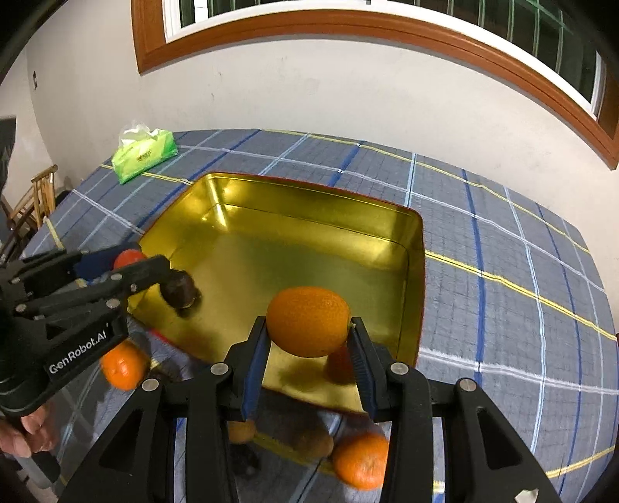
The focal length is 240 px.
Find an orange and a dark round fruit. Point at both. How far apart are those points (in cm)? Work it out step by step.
Orange: pixel (308, 321), depth ≈ 10.1 cm
Dark round fruit: pixel (180, 292), depth ≈ 17.9 cm
Gap across the image ≈ 10.8 cm
Depth gap = 17.9 - 10.1 = 7.8 cm
Distance = √(gap across the image² + depth gap²) = √(10.8² + 7.8²) = 13.3 cm
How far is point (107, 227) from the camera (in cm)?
26.4
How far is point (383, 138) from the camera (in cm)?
49.1
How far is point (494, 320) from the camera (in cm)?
17.9
